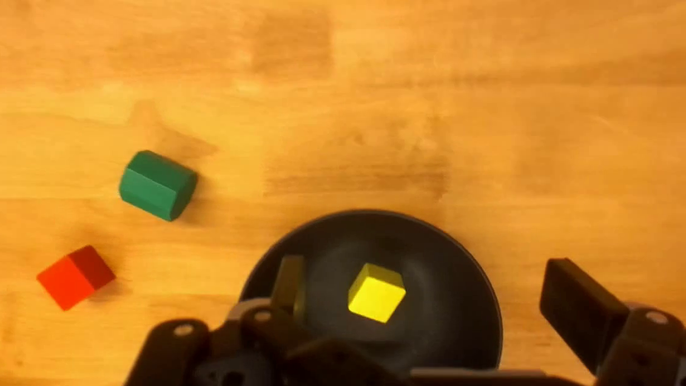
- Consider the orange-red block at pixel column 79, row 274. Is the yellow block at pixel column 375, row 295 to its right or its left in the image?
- right
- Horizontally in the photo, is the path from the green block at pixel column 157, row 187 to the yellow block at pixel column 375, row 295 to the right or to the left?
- right
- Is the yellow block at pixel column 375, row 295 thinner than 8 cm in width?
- yes
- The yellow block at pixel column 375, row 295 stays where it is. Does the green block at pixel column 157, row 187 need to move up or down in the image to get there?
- down
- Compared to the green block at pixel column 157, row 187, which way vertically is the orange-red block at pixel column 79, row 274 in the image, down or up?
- down
